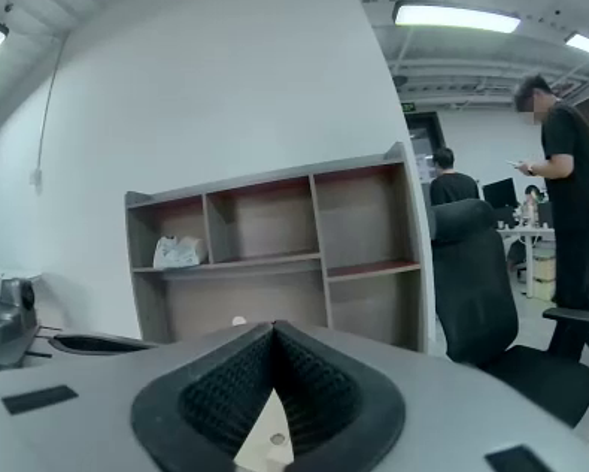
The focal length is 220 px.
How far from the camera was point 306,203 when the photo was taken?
2.306 ft

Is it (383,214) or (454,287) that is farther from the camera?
(454,287)

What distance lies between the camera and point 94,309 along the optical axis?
0.817m

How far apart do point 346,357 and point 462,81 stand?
3.979 m

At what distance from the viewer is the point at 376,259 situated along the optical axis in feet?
2.251

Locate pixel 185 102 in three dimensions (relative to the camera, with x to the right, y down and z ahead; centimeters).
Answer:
(-42.4, -52.0, 72.8)

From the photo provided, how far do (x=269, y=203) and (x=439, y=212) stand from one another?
714 mm

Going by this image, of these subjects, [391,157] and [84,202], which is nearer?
[391,157]

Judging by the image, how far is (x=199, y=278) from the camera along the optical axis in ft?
2.468

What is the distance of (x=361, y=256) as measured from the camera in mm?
691

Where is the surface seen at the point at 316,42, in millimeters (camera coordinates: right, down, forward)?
(99, -719, 669)

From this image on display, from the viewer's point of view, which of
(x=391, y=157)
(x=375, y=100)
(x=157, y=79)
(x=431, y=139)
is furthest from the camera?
(x=431, y=139)

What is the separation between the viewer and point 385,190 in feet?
2.208

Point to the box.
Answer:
(260, 436)

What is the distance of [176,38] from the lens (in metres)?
0.723

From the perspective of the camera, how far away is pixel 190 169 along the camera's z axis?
734 millimetres

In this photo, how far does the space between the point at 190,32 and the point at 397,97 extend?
94.7 cm

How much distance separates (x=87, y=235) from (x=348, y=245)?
113.2 centimetres
